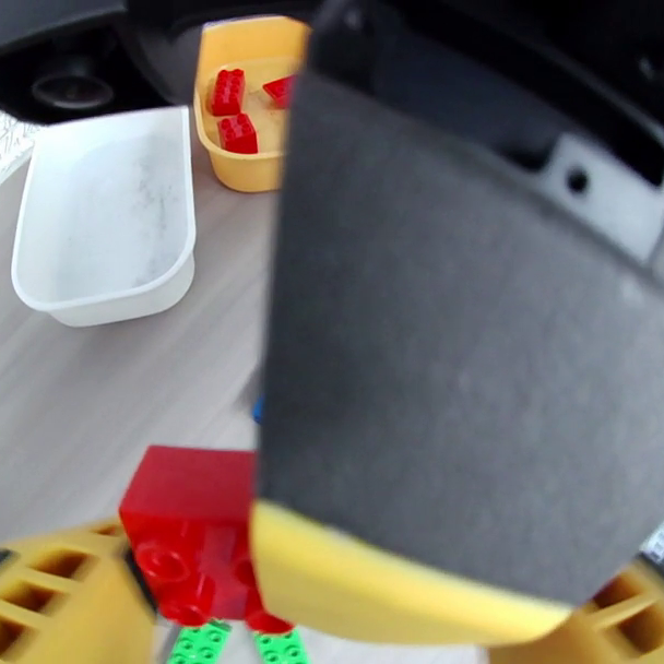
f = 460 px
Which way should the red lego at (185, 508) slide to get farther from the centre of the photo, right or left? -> left
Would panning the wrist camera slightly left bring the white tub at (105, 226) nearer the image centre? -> yes
